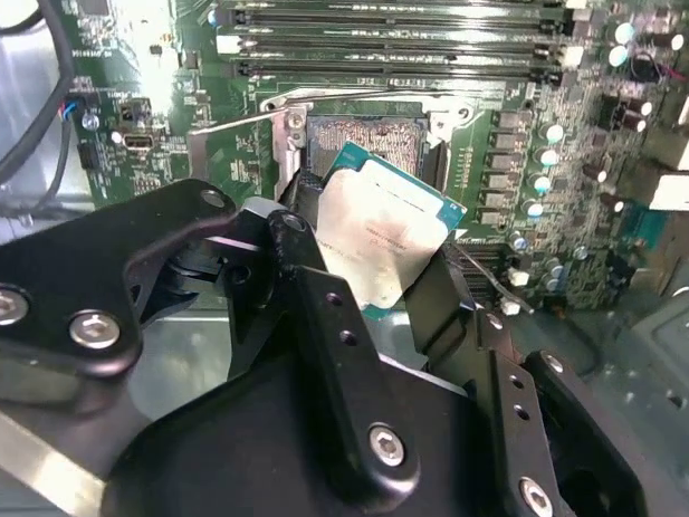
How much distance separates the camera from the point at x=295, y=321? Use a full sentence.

From where the picture was taken, the point at x=295, y=321 is about 8.7 centimetres away.

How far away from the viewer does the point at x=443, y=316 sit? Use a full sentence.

In camera coordinates, the point at x=443, y=316 has a depth of 13.5 centimetres.

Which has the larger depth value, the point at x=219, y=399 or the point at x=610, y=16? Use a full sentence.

Checking the point at x=219, y=399 against the point at x=610, y=16, the farther from the camera turns out to be the point at x=610, y=16.

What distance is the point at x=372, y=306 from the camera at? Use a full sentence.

Measured from the camera, the point at x=372, y=306 is 16.0 centimetres away.

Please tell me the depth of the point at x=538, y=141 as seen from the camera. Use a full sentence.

The point at x=538, y=141 is at a depth of 22.5 centimetres.

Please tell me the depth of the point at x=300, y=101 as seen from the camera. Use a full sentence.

The point at x=300, y=101 appears at a camera distance of 20.6 centimetres.

